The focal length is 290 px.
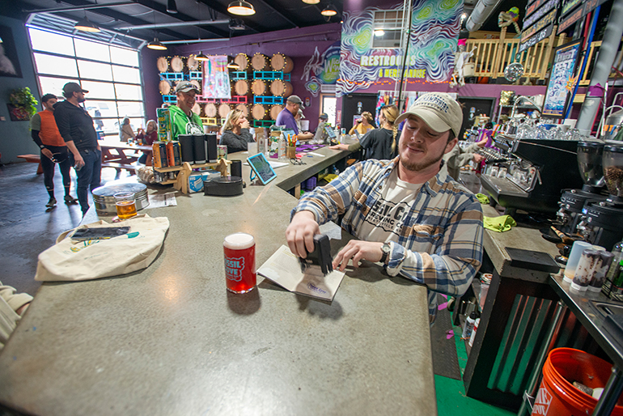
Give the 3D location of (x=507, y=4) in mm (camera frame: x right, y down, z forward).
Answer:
(5904, -6123, 8719)

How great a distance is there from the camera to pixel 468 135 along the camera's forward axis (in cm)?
598

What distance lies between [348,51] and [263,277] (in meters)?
8.15

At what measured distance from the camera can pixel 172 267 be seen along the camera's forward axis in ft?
3.95

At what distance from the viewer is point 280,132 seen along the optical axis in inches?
159

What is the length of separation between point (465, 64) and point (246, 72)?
778 centimetres

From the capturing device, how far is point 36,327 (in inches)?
33.0

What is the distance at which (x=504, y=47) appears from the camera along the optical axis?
24.4 feet

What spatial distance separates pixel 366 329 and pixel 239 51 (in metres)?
13.5

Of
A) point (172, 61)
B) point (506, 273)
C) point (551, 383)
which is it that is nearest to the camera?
point (551, 383)

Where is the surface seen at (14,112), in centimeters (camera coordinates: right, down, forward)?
(-898, -288, 877)

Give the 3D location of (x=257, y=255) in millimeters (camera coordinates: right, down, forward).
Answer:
(-246, 216, 1324)

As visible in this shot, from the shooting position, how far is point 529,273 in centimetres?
159

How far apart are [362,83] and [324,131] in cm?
276

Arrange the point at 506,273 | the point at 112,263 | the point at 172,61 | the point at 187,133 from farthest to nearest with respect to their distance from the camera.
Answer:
the point at 172,61, the point at 187,133, the point at 506,273, the point at 112,263

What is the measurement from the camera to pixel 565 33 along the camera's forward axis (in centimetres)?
616

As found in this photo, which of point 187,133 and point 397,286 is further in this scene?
point 187,133

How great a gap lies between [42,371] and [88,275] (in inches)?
17.5

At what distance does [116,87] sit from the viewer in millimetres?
12250

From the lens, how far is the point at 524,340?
1.77 m

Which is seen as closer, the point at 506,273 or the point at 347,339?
the point at 347,339

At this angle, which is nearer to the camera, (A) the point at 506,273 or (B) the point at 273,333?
(B) the point at 273,333

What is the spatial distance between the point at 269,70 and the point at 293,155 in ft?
28.3
